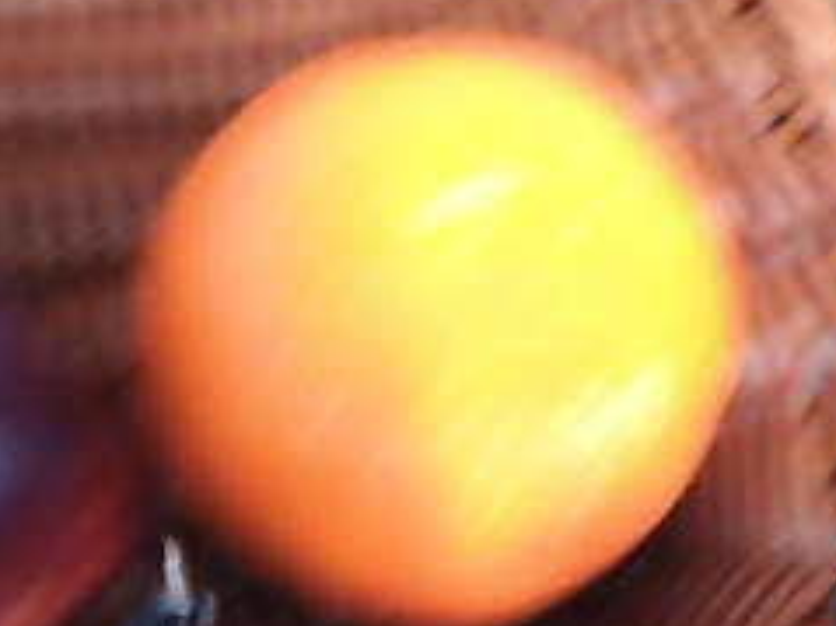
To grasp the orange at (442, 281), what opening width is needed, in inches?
Somewhere near 3.0 inches.
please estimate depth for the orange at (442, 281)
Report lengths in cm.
18.6 centimeters or so.
